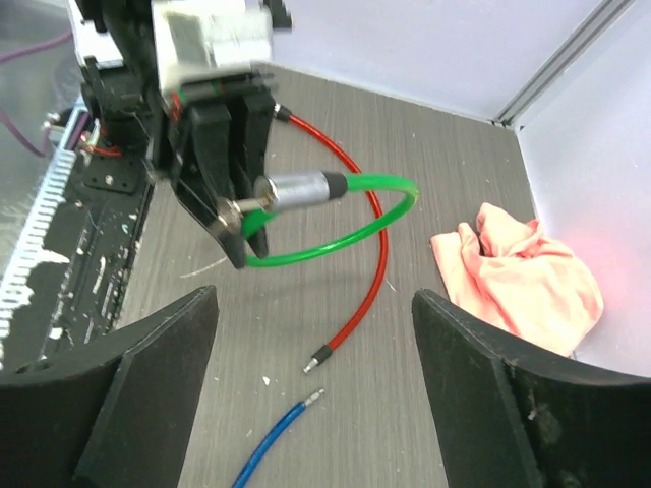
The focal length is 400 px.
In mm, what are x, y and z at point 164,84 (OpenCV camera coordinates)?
(-90, -95, 229)

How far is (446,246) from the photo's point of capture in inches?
26.43

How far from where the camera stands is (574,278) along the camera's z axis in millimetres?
611

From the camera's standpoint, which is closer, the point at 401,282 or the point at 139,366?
the point at 139,366

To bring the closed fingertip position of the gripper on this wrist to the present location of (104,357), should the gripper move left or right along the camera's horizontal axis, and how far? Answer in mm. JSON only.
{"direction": "left", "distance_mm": 43}

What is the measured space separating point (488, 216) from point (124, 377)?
0.695 meters

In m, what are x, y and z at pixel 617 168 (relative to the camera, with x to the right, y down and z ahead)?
(0.503, -0.136, 0.668)

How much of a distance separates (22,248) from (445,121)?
2.552 feet

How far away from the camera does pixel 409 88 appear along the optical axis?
0.880m

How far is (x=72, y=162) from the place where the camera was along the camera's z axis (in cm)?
56.4

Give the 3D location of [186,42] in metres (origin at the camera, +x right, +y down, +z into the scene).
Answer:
(-0.068, -0.105, 0.201)

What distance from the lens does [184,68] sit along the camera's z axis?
8.67 inches

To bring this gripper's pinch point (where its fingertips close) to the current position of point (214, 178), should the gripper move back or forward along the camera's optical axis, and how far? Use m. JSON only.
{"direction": "forward", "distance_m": 0.114}

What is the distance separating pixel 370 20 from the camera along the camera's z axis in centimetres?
74.2

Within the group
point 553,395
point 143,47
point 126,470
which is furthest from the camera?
point 143,47

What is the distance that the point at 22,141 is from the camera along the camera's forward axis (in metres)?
0.557

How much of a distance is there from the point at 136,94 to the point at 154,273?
230mm

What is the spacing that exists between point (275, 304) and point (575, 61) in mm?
756

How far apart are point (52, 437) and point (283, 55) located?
860mm

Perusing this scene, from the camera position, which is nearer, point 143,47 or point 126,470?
point 126,470

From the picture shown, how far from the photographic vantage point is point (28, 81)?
603 millimetres

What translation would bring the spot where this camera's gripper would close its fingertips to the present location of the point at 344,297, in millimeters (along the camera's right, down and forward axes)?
(38, 55, 449)

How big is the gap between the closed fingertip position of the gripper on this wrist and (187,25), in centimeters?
14.9

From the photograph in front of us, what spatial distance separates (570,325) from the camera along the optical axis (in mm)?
616

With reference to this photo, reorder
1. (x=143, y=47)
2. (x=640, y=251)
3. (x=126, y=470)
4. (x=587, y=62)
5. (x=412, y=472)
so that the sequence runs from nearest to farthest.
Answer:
(x=126, y=470) < (x=143, y=47) < (x=412, y=472) < (x=640, y=251) < (x=587, y=62)

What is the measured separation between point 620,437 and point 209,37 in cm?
20.9

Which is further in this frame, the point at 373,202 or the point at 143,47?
the point at 373,202
